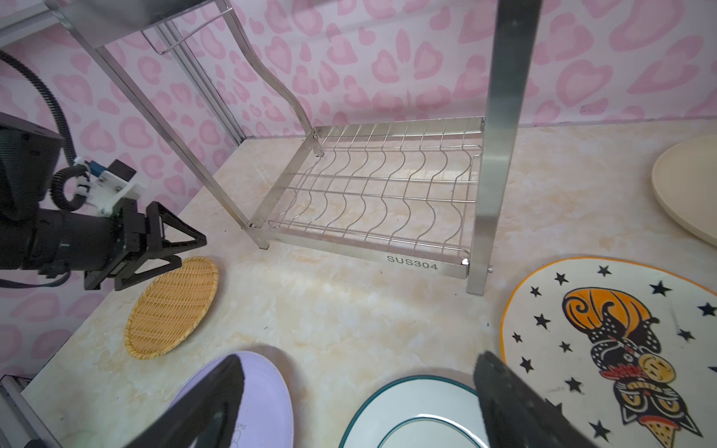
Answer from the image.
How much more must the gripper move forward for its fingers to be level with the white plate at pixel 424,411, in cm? I'd say 9cm.
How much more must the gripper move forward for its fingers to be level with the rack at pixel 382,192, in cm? I'd say 40cm.
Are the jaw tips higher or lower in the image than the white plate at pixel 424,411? The jaw tips are higher in the image.
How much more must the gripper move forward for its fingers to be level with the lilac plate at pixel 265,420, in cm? I'd say 11cm.
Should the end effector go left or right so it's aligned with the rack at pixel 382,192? right
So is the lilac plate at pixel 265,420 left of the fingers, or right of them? Left, as far as I can tell.
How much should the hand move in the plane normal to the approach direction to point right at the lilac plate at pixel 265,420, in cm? It's 11cm to the left and 25cm down.
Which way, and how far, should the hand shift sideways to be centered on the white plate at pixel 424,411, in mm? 74mm to the right, more or less.
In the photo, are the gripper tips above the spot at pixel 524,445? Yes.
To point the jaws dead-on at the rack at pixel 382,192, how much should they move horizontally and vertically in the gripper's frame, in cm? It's 6cm to the right and 8cm down in the gripper's frame.
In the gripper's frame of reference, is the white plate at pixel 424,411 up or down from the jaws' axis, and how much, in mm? Move the gripper 197mm down.
